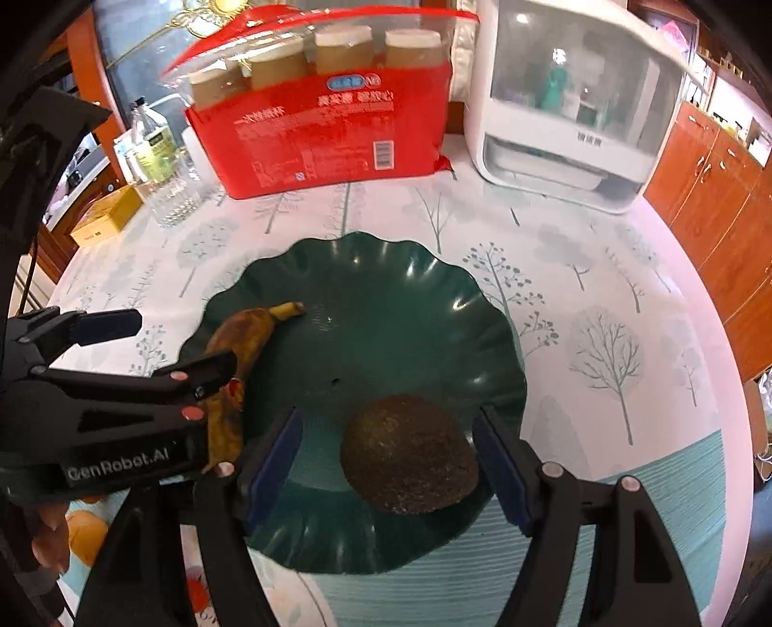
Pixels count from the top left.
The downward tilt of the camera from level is 57 deg.
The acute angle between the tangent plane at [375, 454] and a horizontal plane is 27 deg.
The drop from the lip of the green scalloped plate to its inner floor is 1.9 centimeters.
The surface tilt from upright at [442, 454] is 69 deg.
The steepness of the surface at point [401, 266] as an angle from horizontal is 23 deg.
